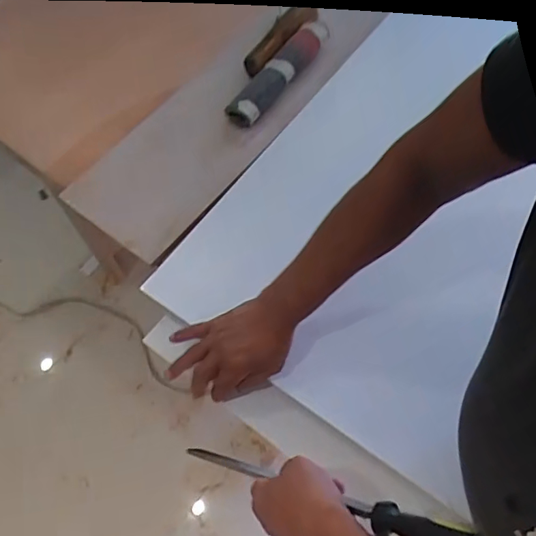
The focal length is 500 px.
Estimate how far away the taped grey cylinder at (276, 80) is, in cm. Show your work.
Edges: (325, 24), (233, 123)
Real size ≈ 23.5 cm
Apparent size = √((325 − 233)² + (123 − 24)²) = 135 px
Distance from the camera = focal length × real size ÷ apparent size = 500 × 23.5 ÷ 135 = 87.0 cm
